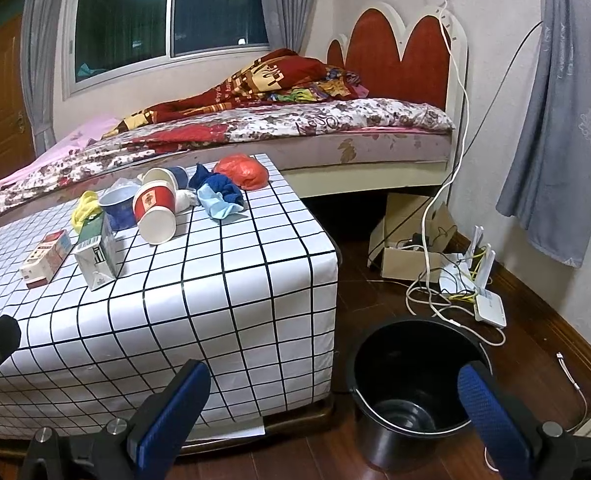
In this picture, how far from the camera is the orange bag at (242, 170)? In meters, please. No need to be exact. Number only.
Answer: 0.52
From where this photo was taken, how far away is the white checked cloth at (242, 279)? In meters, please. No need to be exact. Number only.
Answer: 0.31
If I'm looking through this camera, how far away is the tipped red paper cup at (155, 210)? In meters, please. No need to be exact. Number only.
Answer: 0.35
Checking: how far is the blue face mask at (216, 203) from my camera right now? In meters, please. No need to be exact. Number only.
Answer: 0.40
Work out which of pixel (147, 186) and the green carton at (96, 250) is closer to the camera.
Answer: green carton at (96, 250)
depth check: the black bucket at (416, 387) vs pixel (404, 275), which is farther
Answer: pixel (404, 275)
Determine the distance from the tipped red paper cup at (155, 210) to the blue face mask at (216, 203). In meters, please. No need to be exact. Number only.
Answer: 0.08
